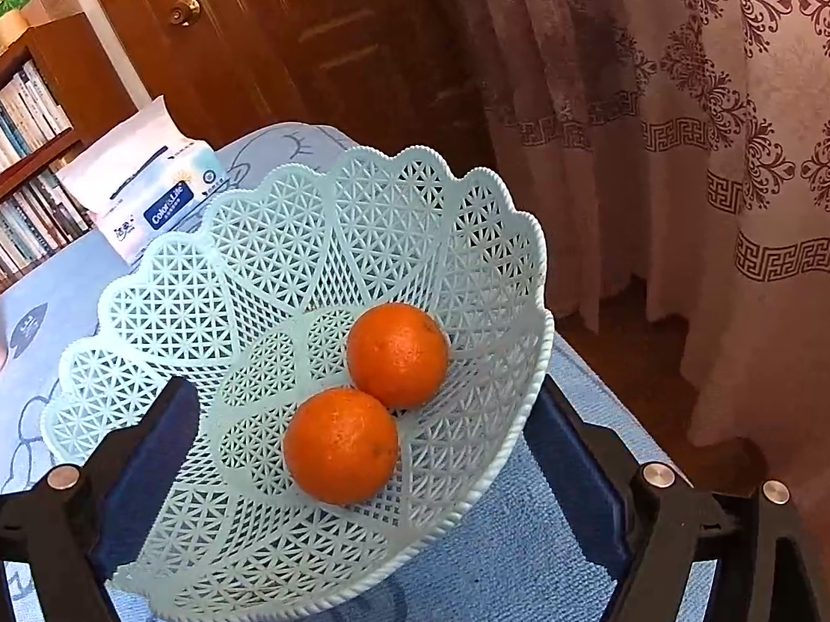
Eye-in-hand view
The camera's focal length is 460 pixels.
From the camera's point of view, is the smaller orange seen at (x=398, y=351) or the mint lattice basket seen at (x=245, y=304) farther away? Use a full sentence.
Out of the mint lattice basket seen at (x=245, y=304) and the smaller orange seen at (x=398, y=351), the one further from the camera is the mint lattice basket.
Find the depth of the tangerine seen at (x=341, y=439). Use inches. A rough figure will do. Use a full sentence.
The tangerine seen at (x=341, y=439) appears at a camera distance of 5 inches.
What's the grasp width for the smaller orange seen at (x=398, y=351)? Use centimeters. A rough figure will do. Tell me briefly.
The smaller orange seen at (x=398, y=351) is roughly 4 centimeters across.
